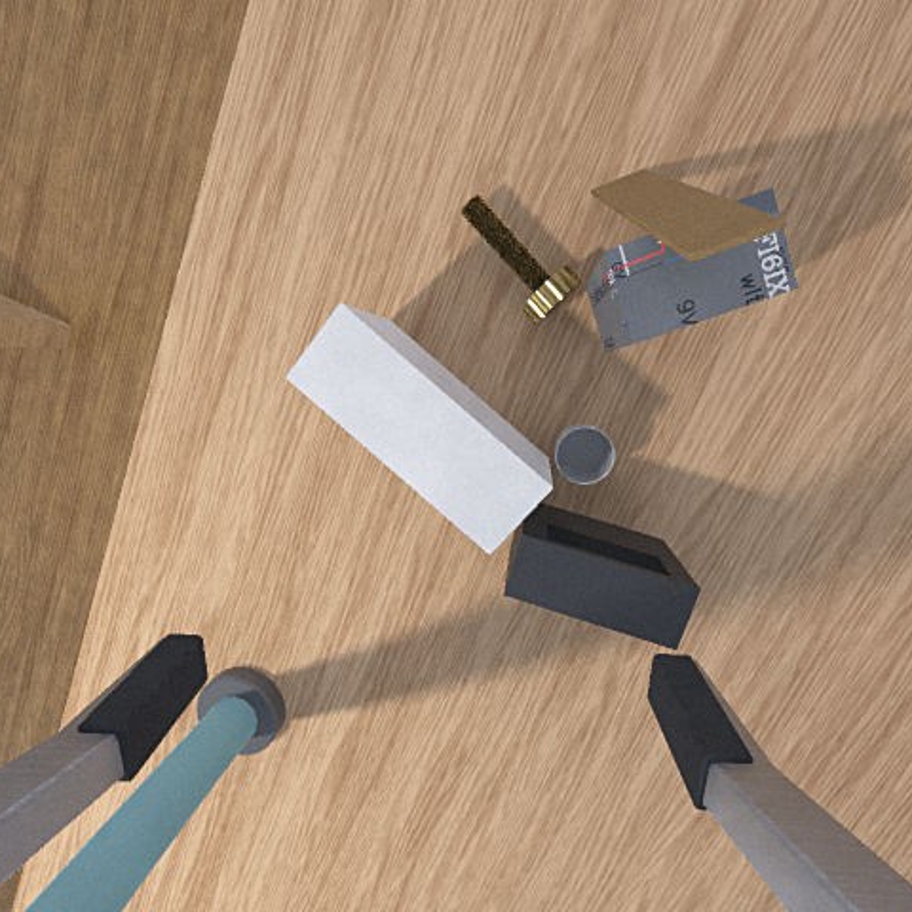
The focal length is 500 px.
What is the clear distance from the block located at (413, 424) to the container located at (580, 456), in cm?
0.5 centimeters
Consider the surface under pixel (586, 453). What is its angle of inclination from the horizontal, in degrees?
1°
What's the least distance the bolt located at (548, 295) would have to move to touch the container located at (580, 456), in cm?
8.7 centimeters
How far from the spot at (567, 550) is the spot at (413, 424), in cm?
13.7 centimeters
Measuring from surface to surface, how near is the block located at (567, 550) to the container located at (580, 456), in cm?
3.5 centimeters
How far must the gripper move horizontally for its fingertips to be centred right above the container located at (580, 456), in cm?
6.4 centimeters
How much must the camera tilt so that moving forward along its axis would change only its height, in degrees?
13°
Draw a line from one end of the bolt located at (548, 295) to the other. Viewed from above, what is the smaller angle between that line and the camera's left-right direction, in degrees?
47°
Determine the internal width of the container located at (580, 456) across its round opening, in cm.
4.3 centimeters
